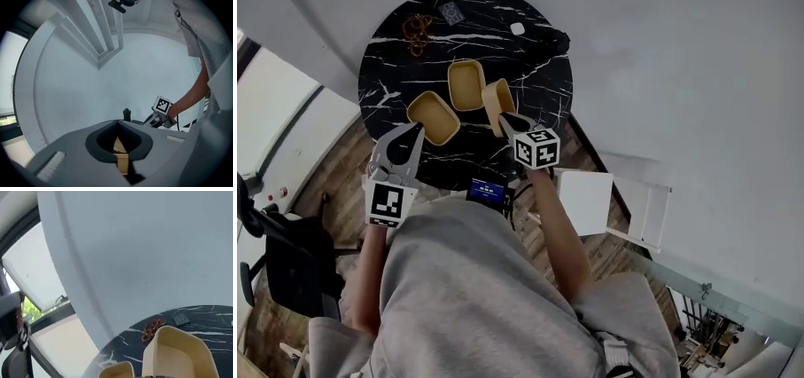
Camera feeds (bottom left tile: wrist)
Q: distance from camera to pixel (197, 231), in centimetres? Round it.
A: 53
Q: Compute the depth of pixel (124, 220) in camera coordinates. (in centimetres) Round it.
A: 58
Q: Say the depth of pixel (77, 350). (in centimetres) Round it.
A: 111
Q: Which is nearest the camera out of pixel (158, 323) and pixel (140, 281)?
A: pixel (158, 323)
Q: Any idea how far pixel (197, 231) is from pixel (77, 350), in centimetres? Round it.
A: 143
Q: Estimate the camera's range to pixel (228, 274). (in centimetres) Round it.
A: 51
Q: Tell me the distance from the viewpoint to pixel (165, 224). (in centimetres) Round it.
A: 56
